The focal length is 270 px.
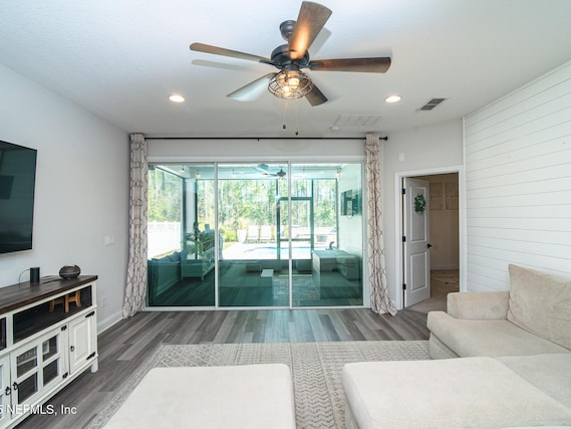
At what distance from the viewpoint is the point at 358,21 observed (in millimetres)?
1786

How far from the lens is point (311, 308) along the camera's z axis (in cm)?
424

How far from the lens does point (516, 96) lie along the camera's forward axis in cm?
282

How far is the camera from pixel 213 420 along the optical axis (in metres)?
1.27

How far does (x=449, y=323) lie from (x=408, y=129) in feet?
9.34

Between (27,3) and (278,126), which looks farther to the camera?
(278,126)

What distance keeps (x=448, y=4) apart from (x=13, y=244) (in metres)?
3.72

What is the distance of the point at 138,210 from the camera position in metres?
4.06

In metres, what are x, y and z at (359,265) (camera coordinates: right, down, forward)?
(1.23, 0.85, 4.40)

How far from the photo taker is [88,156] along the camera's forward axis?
3.28m

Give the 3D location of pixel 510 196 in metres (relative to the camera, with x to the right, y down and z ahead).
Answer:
(2.49, -0.20, 2.92)

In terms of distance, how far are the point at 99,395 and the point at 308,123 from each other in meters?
3.69

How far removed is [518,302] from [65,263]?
4.56 metres

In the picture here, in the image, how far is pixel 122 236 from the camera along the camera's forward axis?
13.2 feet

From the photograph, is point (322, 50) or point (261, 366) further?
point (322, 50)

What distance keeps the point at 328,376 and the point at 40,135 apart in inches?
143

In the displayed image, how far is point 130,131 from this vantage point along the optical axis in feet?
13.1

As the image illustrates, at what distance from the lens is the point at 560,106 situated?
239 cm

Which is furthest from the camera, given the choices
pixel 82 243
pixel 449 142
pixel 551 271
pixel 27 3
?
pixel 449 142

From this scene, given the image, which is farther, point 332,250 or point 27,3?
point 332,250

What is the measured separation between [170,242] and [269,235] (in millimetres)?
1601

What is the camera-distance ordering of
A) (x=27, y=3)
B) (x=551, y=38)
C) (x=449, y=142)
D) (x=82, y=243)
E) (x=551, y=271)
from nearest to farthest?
(x=27, y=3)
(x=551, y=38)
(x=551, y=271)
(x=82, y=243)
(x=449, y=142)

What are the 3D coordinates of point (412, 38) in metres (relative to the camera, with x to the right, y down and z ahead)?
(0.95, -1.30, 1.96)
